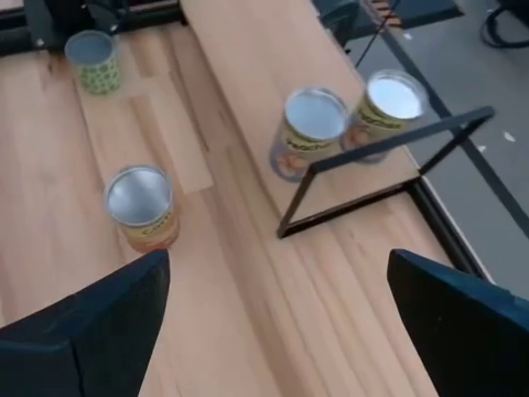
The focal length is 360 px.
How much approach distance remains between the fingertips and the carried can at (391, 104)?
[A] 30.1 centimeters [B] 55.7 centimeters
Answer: A
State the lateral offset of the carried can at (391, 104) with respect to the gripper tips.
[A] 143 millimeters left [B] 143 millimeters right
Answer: B
